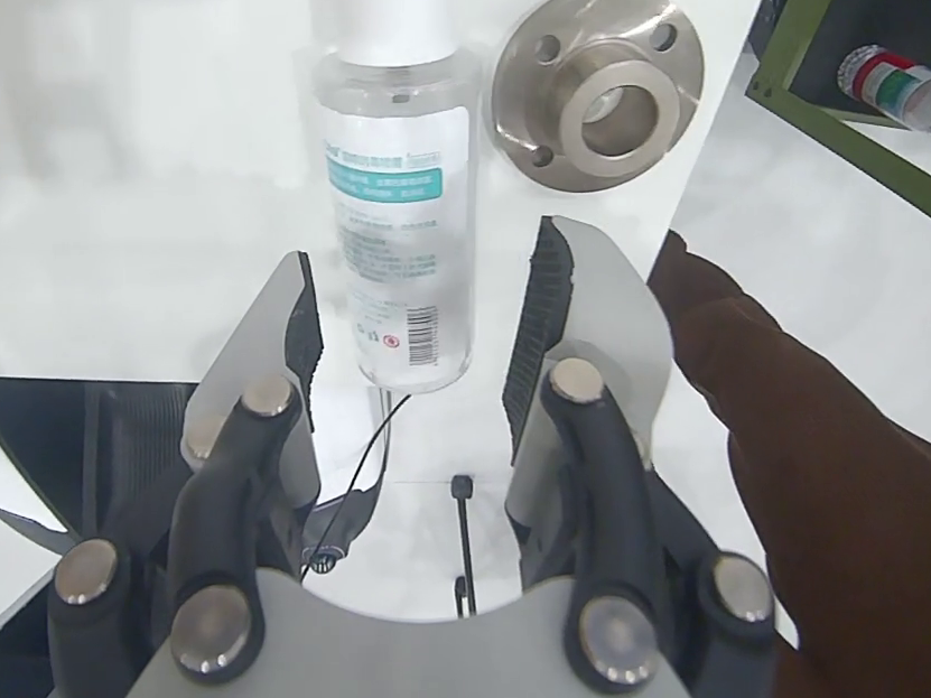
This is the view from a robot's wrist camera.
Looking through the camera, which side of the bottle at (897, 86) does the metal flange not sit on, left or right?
right

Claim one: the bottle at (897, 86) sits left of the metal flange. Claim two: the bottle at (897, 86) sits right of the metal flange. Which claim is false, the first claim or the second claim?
the first claim

